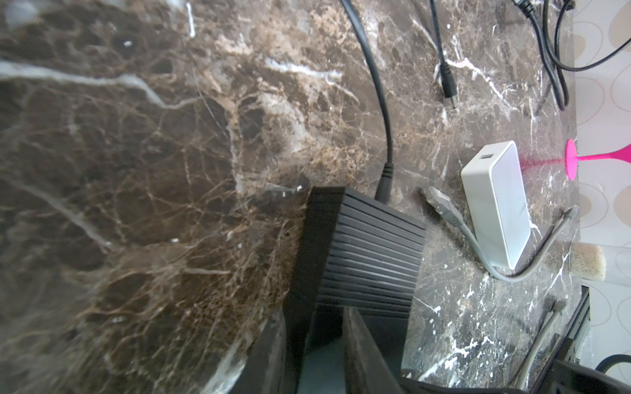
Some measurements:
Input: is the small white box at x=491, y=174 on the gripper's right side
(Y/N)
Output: Y
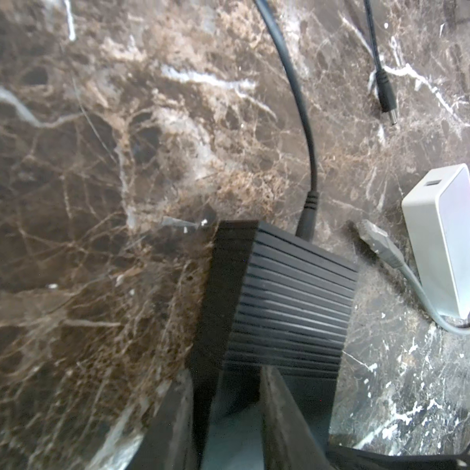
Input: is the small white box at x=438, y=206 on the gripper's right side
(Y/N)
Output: Y
